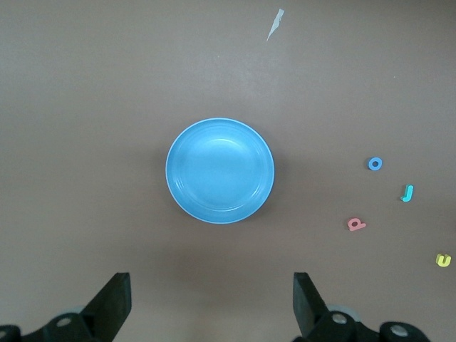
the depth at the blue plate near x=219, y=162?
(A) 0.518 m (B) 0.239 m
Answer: A
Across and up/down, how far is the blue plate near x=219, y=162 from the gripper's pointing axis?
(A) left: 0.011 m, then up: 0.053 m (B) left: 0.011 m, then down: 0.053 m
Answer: A
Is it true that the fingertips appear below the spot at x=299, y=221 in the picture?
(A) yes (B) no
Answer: A
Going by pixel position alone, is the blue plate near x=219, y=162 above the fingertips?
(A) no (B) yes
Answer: B
